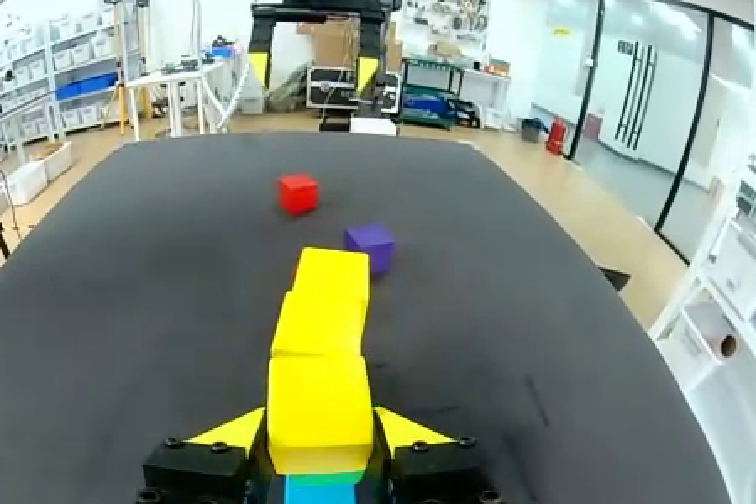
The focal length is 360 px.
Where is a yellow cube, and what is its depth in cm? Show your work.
Location: (320, 425)
Endpoints: (267, 415), (372, 415)
Span in pixels = 372 − 267 = 105 px
Actual span ≈ 2.9 cm
Distance = focal length × actual span / span in pixels = 360 × 2.9 / 105 = 9.9 cm
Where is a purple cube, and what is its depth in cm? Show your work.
Location: (373, 237)
Endpoints: (353, 227), (390, 263)
Span in pixels = √((390 − 353)² + (263 − 227)²) = 52 px
Actual span ≈ 4.3 cm
Distance = focal length × actual span / span in pixels = 360 × 4.3 / 52 = 29.8 cm
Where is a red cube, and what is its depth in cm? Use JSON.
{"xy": [298, 190], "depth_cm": 34.9}
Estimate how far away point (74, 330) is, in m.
0.219
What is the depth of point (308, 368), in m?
0.109
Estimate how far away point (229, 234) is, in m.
0.326
